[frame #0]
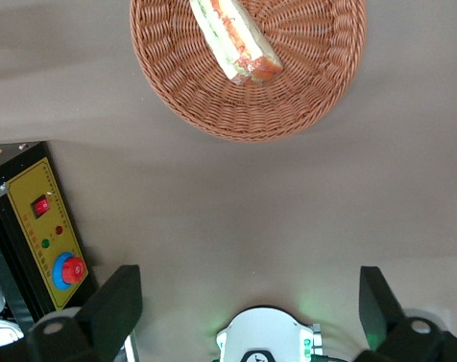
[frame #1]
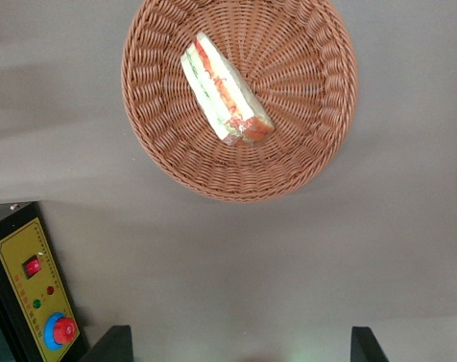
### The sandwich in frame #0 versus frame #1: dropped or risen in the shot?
risen

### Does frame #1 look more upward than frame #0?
yes

